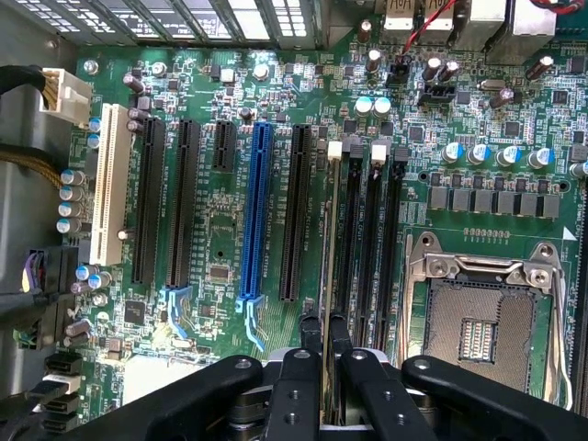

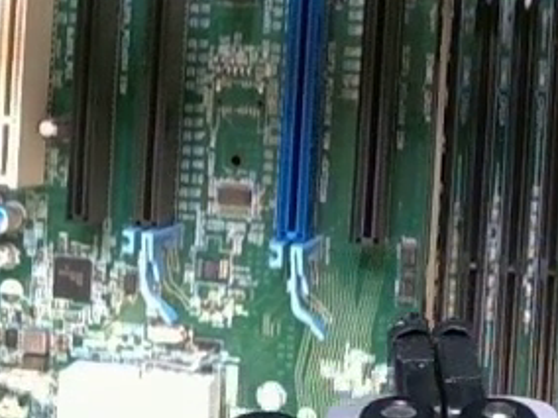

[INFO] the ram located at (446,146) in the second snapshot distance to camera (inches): 8
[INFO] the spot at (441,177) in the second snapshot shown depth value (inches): 8
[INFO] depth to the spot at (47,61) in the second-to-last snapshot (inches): 8
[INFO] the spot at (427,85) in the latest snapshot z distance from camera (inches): 8
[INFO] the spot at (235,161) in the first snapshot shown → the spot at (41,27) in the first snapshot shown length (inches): 5
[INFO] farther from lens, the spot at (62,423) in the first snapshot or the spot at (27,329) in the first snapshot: spot at (62,423) in the first snapshot
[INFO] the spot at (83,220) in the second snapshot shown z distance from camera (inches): 9
